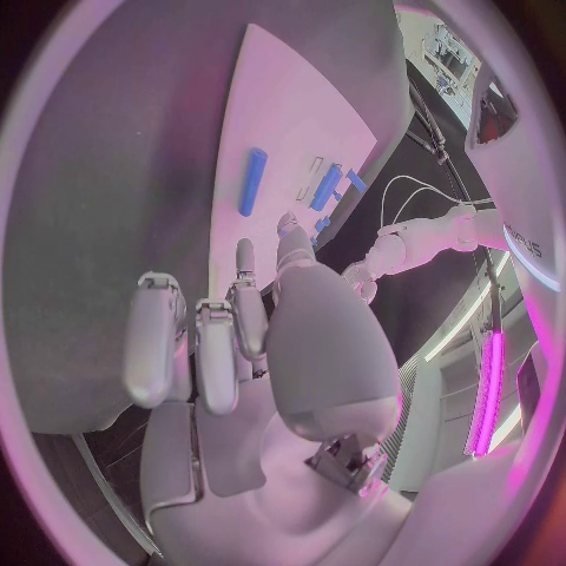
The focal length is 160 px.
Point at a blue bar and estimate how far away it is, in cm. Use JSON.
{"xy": [251, 179], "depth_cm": 11.6}
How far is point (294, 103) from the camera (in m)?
0.098
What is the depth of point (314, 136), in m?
0.143
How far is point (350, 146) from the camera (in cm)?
21.6
